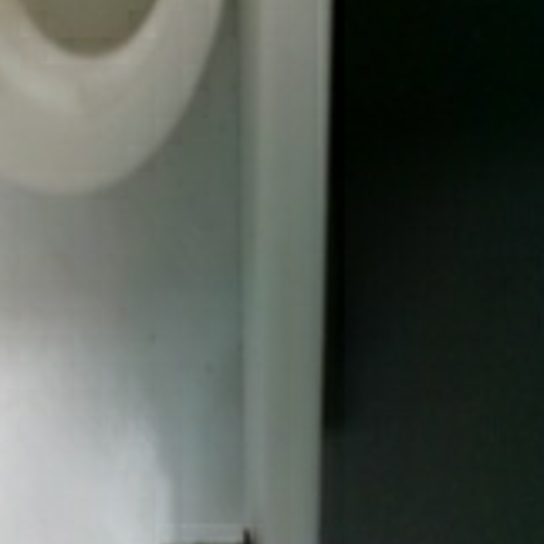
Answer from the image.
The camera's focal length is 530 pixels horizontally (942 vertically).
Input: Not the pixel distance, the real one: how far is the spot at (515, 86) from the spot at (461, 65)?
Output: Approx. 1.1 centimetres
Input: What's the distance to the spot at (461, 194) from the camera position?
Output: Approx. 11.0 centimetres
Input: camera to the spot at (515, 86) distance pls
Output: Approx. 10.7 centimetres
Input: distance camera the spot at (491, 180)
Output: Approx. 11.0 centimetres
